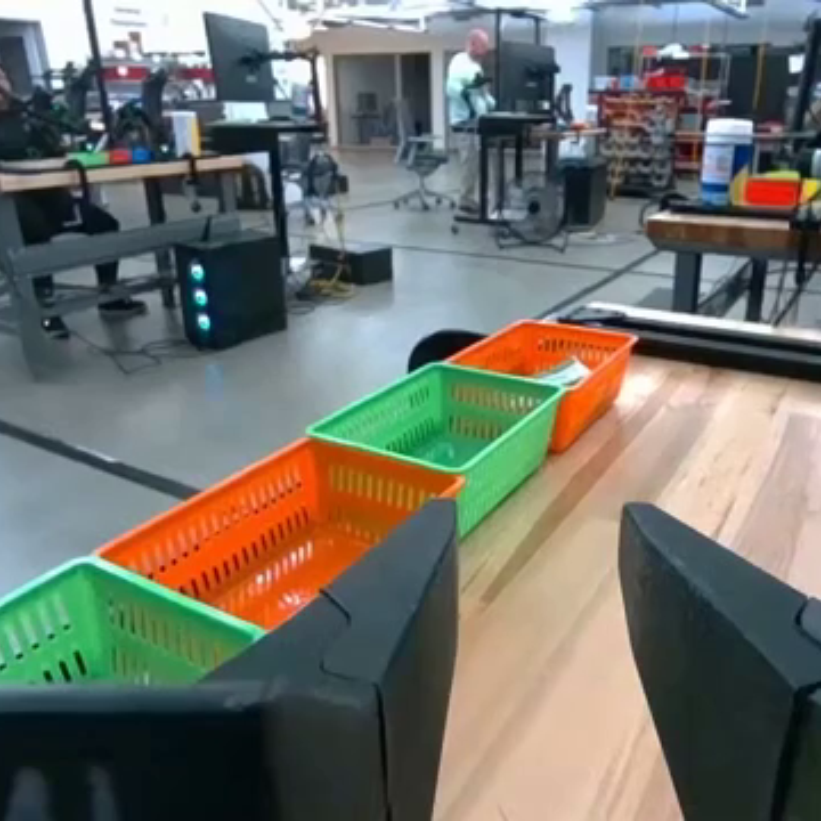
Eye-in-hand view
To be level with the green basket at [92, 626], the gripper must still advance 17.4 cm.
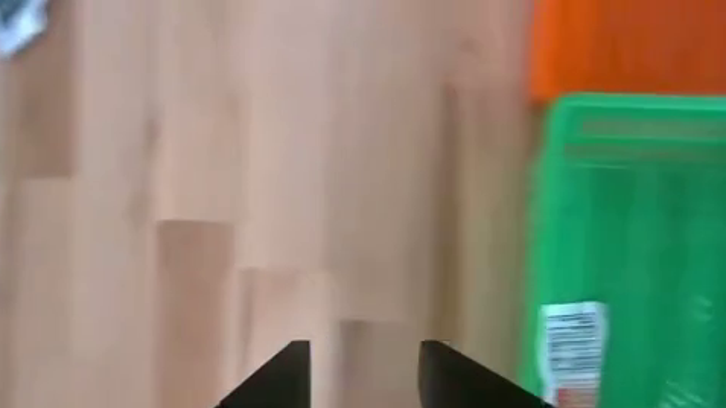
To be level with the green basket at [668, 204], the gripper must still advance 11.9 cm.
